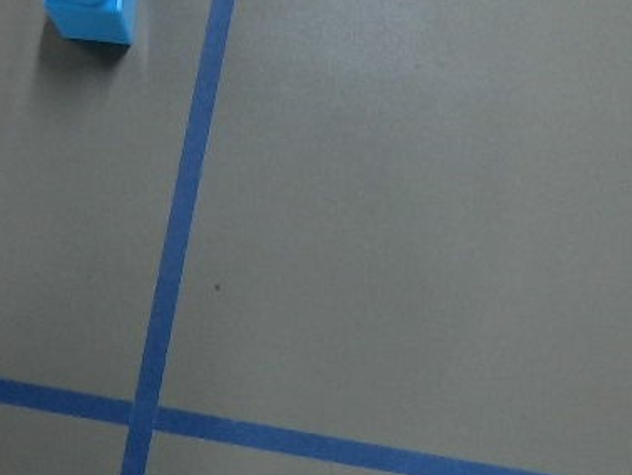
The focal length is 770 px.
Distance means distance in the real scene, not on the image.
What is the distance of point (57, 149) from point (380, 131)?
5.50 inches

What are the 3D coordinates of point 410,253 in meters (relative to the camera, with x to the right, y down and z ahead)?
(0.040, 0.007, 0.336)

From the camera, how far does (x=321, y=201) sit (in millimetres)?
333

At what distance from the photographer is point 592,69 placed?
353 mm

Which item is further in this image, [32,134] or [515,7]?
[515,7]

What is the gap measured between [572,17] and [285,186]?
5.88 inches

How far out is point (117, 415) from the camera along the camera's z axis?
1.036 feet

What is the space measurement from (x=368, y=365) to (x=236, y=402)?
0.057 m

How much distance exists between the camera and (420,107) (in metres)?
0.342

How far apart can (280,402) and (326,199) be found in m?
0.087

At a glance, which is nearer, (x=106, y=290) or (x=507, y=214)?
(x=106, y=290)

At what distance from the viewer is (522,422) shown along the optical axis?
33.6 centimetres

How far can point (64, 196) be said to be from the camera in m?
0.320

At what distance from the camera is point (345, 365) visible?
1.079 ft

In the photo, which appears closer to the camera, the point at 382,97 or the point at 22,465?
the point at 22,465

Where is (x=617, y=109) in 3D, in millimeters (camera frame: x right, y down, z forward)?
(131, -56, 352)

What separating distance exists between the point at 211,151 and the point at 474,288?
0.126 m

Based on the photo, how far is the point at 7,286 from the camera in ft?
1.031

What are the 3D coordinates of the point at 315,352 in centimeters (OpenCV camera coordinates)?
(-0.1, 4.8, 32.8)

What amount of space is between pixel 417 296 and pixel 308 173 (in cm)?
7.0

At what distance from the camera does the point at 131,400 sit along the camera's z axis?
317 millimetres
